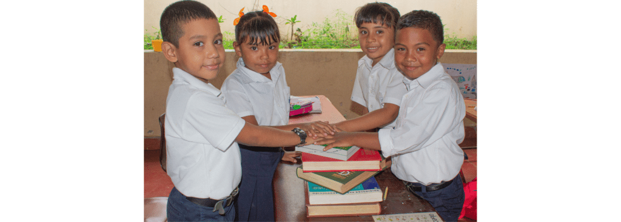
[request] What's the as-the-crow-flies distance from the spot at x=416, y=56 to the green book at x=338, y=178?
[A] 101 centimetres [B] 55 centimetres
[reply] [B]
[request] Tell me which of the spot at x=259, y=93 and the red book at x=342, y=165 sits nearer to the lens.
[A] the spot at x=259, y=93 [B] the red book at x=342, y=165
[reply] [B]
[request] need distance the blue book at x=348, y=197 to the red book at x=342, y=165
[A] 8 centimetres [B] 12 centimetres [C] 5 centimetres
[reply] [B]
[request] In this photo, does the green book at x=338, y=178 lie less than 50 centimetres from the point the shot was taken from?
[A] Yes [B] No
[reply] [B]
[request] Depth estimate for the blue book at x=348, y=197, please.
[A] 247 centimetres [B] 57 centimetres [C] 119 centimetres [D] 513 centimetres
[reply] [C]
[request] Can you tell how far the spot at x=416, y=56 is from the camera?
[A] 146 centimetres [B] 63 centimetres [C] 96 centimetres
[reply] [A]
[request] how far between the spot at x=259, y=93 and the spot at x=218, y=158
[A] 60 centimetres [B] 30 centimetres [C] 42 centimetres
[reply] [A]
